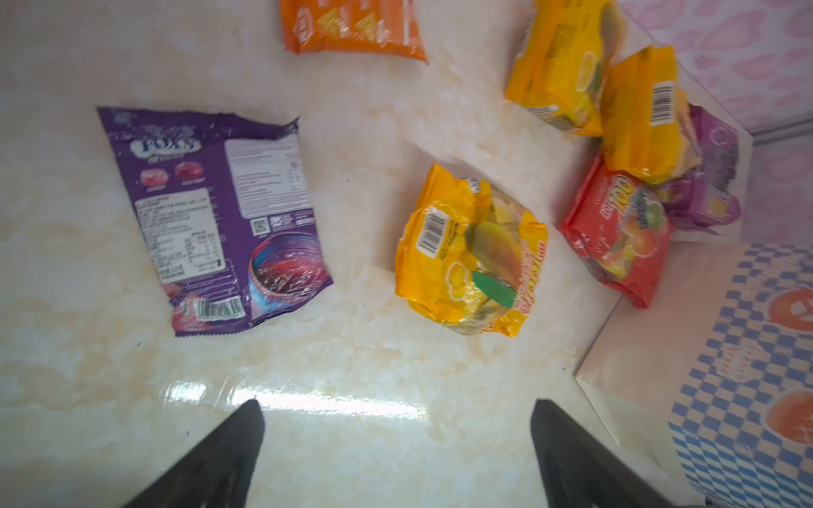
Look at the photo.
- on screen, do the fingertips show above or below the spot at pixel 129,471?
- above
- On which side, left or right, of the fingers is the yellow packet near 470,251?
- right
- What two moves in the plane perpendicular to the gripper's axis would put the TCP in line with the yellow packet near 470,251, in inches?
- 3.0 in to the right, then 1.4 in down
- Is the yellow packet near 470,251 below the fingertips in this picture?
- nope
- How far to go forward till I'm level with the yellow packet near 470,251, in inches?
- 7.5 in
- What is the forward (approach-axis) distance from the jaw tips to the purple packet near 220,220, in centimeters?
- 14.8 cm
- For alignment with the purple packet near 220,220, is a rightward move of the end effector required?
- nope
